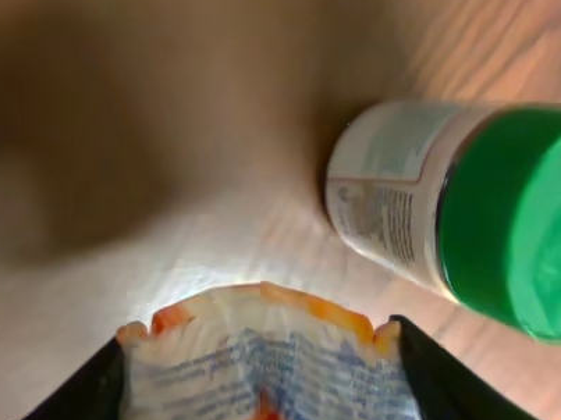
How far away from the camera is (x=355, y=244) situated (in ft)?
0.575

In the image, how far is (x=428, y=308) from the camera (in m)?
0.232

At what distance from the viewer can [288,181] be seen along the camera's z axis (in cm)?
17.8

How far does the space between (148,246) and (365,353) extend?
0.099 meters

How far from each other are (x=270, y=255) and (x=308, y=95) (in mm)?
64

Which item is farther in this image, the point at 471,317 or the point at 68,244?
the point at 471,317

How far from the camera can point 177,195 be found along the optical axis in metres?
0.158

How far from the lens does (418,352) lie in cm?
8.0

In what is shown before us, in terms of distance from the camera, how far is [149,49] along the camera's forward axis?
5.62 inches

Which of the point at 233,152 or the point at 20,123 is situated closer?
the point at 20,123

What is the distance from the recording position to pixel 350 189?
0.166m

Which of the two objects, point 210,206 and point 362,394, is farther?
point 210,206

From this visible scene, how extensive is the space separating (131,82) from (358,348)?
109mm

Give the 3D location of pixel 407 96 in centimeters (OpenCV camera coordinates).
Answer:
(5.4, -4.9, 19.5)

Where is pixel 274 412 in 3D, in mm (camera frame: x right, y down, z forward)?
(-1, 34, 76)

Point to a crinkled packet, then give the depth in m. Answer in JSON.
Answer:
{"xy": [267, 391], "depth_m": 0.077}

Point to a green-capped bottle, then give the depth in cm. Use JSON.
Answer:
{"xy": [497, 219], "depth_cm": 11.7}

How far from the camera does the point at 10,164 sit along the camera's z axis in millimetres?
132

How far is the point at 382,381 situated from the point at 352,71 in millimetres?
132
